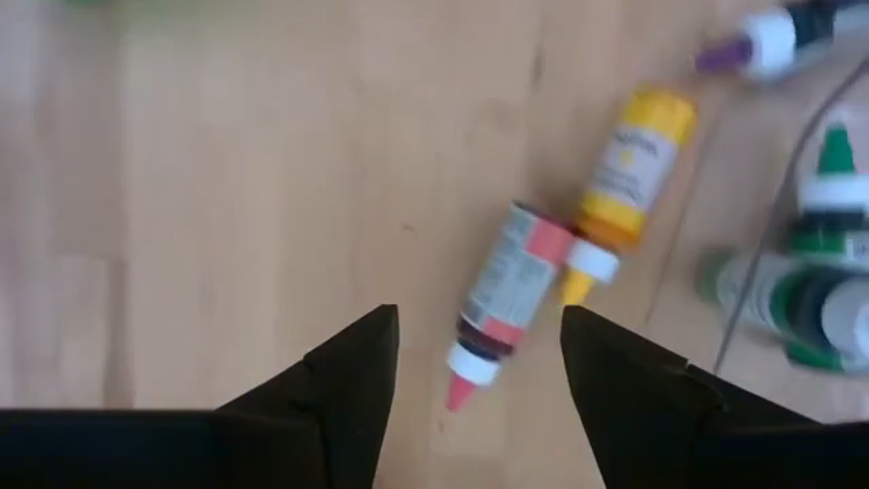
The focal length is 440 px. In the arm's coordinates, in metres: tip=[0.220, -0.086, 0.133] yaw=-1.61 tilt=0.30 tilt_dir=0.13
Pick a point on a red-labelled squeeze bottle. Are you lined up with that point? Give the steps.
Red-labelled squeeze bottle: at (496, 302)
Spot straight below the gripper: (470, 267)
Gap right in the image ≈ 0.013 m
Gap up in the image ≈ -0.014 m
Image right, in the arm's axes = (cos(yaw), sin(yaw)) = (cos(-1.61), sin(-1.61)) = (-0.039, -0.999)
Image up, in the arm's axes = (-sin(yaw), cos(yaw)) = (0.999, -0.039)
Move = gap right × image right + gap up × image up = 0.013 × (-0.039, -0.999) + (-0.014) × (0.999, -0.039) = (-0.014, -0.012) m
Target = tip + move = (0.220, -0.086) + (-0.014, -0.012) = (0.206, -0.098) m
Length of the move = √((-0.014)² + (-0.012)²) = 0.018 m
Lined up (within 0.02 m)? 0.018 < 0.02, so yes
